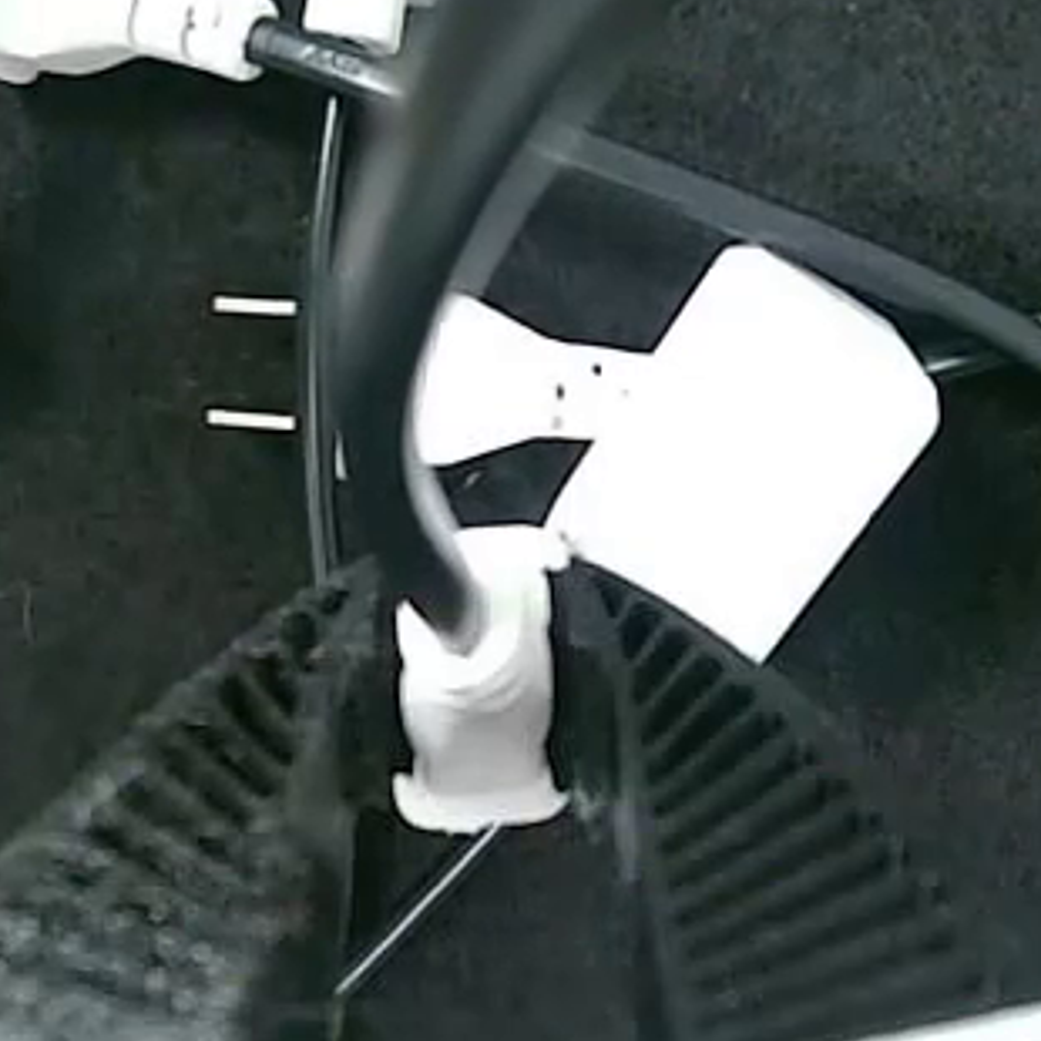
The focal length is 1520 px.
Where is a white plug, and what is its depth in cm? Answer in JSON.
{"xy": [478, 747], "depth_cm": 12.4}
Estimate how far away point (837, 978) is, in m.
0.088
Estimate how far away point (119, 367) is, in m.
0.180
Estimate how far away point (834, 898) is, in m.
0.094
